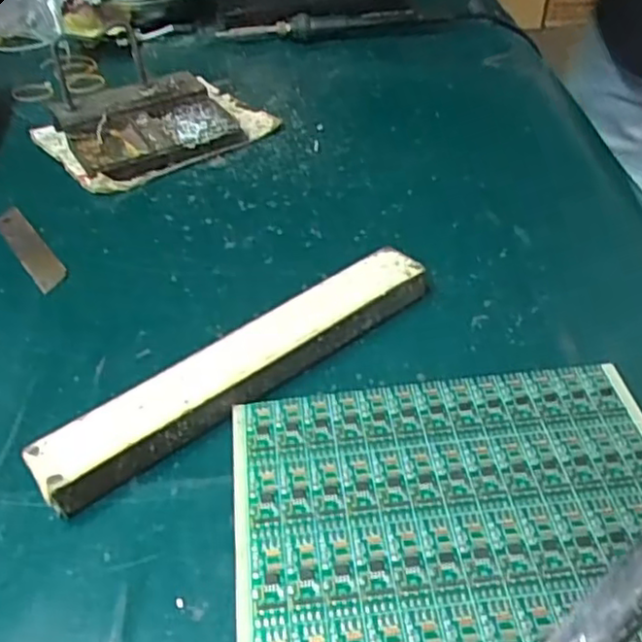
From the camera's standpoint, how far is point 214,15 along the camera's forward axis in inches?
25.84

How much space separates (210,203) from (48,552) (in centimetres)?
24.6

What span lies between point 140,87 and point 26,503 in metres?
0.346

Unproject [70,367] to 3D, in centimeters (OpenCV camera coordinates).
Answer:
(-11.9, 2.2, 32.7)

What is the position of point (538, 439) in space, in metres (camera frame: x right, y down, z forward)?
(0.087, 0.047, 0.276)

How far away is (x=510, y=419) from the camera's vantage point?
0.284 m

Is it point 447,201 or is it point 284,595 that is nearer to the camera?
point 284,595

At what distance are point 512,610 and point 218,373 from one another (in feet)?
0.478

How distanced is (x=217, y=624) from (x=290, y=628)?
0.084 ft

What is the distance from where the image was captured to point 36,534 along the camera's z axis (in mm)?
258

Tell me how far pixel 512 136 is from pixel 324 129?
13.3cm

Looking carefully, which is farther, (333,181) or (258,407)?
(333,181)

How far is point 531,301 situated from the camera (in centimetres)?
34.8

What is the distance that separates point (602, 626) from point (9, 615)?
0.189 meters

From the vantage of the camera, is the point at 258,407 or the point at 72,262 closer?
the point at 258,407

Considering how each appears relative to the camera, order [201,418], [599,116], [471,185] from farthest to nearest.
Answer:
[599,116] > [471,185] > [201,418]

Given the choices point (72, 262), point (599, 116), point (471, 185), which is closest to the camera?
point (72, 262)

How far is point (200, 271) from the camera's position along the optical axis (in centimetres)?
38.1

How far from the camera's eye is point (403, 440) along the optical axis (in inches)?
10.94

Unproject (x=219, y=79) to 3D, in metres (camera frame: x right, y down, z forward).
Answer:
(-0.087, -0.206, 0.585)

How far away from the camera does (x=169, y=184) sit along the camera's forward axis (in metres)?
0.456

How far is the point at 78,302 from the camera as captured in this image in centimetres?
36.5

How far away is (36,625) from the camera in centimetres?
23.1
